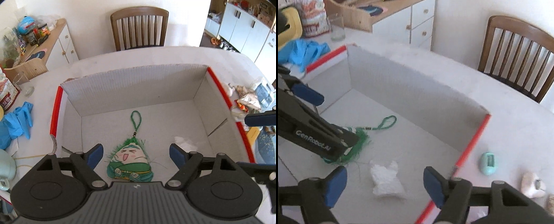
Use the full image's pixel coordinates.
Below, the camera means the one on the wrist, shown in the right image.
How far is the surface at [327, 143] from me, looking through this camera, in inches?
About 5.7 in

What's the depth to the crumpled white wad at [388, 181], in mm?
About 261 mm

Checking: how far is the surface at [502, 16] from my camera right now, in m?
About 0.821 m

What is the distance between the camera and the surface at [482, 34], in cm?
About 102.6 cm

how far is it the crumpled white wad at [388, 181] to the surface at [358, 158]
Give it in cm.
About 7.1 cm

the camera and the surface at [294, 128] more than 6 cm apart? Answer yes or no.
Yes

